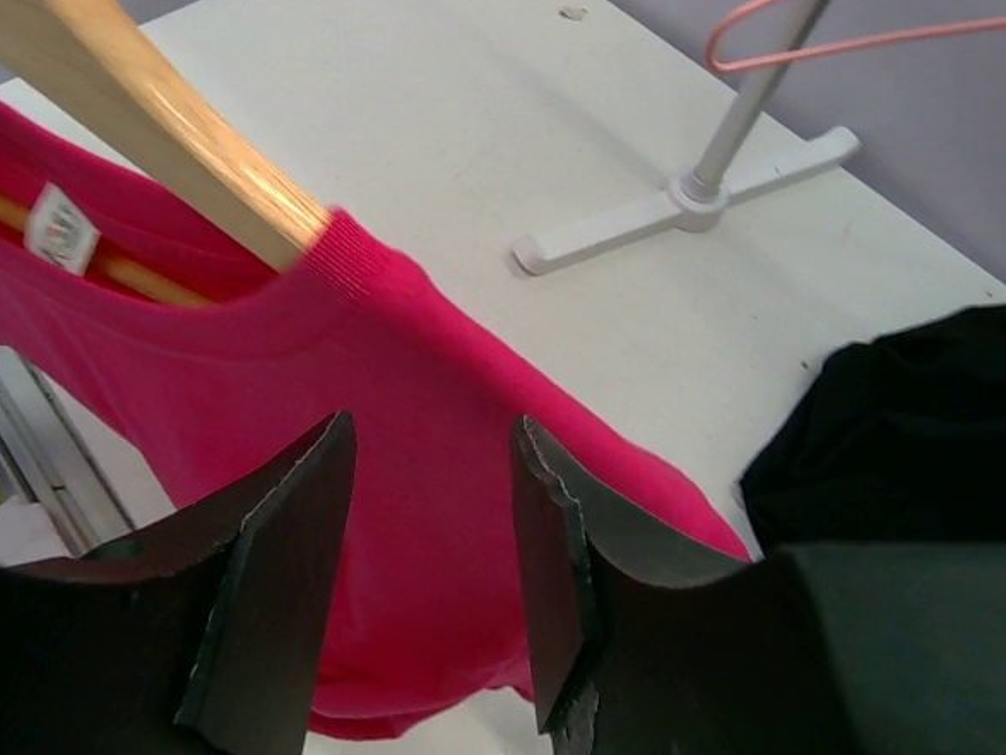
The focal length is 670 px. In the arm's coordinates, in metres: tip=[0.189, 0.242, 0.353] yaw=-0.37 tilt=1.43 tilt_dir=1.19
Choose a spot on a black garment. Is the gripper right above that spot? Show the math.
Black garment: at (890, 454)
Spot straight below the gripper: (426, 643)
Gap right in the picture ≈ 0.290 m
Gap up in the picture ≈ 0.101 m
Picture right, in the arm's axes = (cos(yaw), sin(yaw)) = (cos(-0.37), sin(-0.37)) = (0.932, -0.362)
Picture up, in the arm's axes = (-sin(yaw), cos(yaw)) = (0.362, 0.932)
Move = gap right × picture right + gap up × picture up = 0.290 × (0.932, -0.362) + 0.101 × (0.362, 0.932) = (0.307, -0.011) m
Goal = tip + move = (0.189, 0.242) + (0.307, -0.011) = (0.496, 0.231) m
Length of the move = √(0.307² + (-0.011)²) = 0.307 m
Lined up (within 0.02 m)? 0.307 ≥ 0.02, so no
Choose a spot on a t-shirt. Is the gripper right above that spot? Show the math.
T-shirt: at (216, 386)
Spot straight below the gripper: (426, 643)
Gap right in the picture ≈ -0.063 m
Gap up in the picture ≈ 0.029 m
Picture right, in the arm's axes = (cos(yaw), sin(yaw)) = (cos(-0.37), sin(-0.37)) = (0.932, -0.362)
Picture up, in the arm's axes = (-sin(yaw), cos(yaw)) = (0.362, 0.932)
Move = gap right × picture right + gap up × picture up = -0.063 × (0.932, -0.362) + 0.029 × (0.362, 0.932) = (-0.048, 0.050) m
Goal = tip + move = (0.189, 0.242) + (-0.048, 0.050) = (0.141, 0.292) m
Length of the move = √((-0.048)² + 0.050²) = 0.069 m
Lined up (within 0.02 m)? 0.069 ≥ 0.02, so no
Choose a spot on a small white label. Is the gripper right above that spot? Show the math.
Small white label: at (60, 233)
Spot straight below the gripper: (426, 643)
Gap right in the picture ≈ -0.112 m
Gap up in the picture ≈ 0.069 m
Picture right, in the arm's axes = (cos(yaw), sin(yaw)) = (cos(-0.37), sin(-0.37)) = (0.932, -0.362)
Picture up, in the arm's axes = (-sin(yaw), cos(yaw)) = (0.362, 0.932)
Move = gap right × picture right + gap up × picture up = -0.112 × (0.932, -0.362) + 0.069 × (0.362, 0.932) = (-0.079, 0.105) m
Goal = tip + move = (0.189, 0.242) + (-0.079, 0.105) = (0.110, 0.347) m
Length of the move = √((-0.079)² + 0.105²) = 0.131 m
Lined up (within 0.02 m)? 0.131 ≥ 0.02, so no
